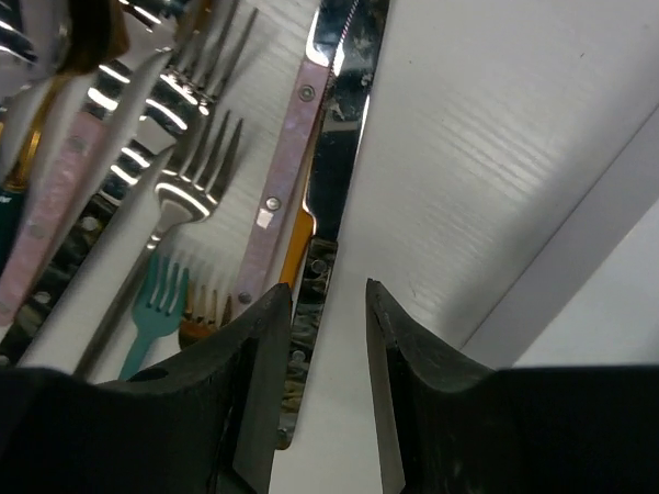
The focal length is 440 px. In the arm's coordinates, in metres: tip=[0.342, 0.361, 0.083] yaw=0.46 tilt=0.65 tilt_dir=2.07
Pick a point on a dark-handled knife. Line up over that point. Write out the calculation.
Dark-handled knife: pixel (315, 267)
Where the gripper would land: (334, 256)
Error right in the image ≈ -0.008 m
Error up in the image ≈ -0.005 m
Image right, in the arm's axes = (cos(yaw), sin(yaw)) = (cos(0.46), sin(0.46)) = (0.896, 0.444)
Image up, in the arm's axes = (-sin(yaw), cos(yaw)) = (-0.444, 0.896)
Move = error right · image right + error up · image up = -0.008 · (0.896, 0.444) + (-0.005) · (-0.444, 0.896) = (-0.005, -0.008) m
Goal = tip + move = (0.342, 0.361) + (-0.005, -0.008) = (0.337, 0.353) m
Distance to move = √((-0.005)² + (-0.008)²) = 0.009 m
Lined up to begin with (within 0.02 m)? 0.009 < 0.02, so yes
